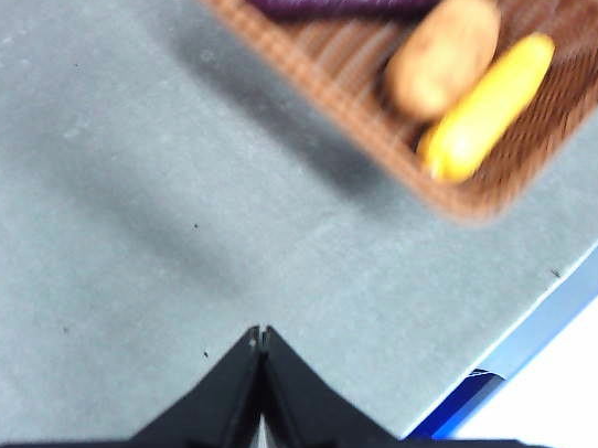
### Could you tell me the width of the yellow corn?
~3.7 centimeters.

### how far away is the yellow corn from the camera in this shot
~35.6 centimeters.

